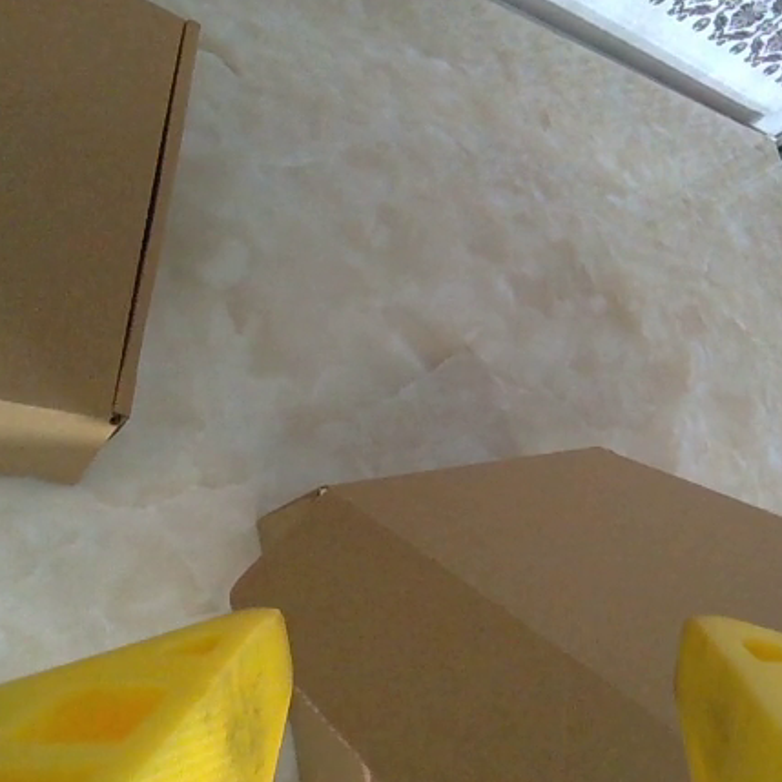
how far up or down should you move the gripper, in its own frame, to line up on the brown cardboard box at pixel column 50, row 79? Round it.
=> 6 centimeters up
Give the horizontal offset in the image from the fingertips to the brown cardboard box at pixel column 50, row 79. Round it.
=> 13 centimeters left
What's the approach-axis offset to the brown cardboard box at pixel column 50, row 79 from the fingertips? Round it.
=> 17 centimeters
